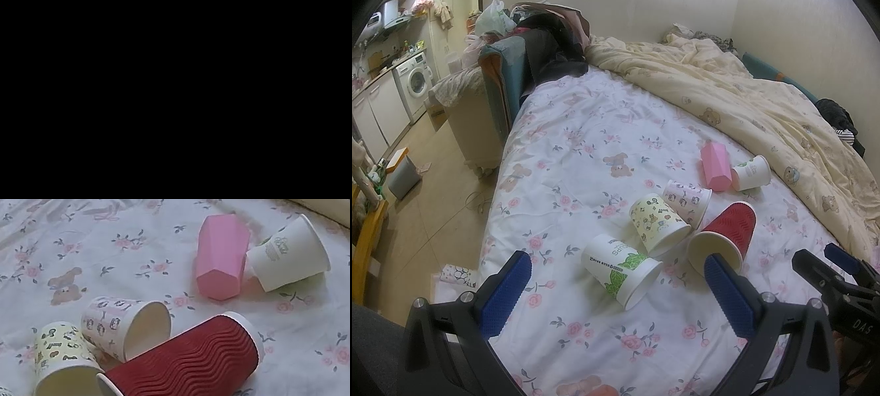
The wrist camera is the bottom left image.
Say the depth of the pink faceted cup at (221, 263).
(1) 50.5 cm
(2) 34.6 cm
2

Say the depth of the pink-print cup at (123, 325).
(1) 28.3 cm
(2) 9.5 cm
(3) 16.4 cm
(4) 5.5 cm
1

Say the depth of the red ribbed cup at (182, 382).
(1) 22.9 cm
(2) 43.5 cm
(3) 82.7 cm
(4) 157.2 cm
1

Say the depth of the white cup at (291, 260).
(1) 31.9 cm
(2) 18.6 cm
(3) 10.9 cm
1

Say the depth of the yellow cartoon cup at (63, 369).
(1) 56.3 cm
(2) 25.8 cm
2

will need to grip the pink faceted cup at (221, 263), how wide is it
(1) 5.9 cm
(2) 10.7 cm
1

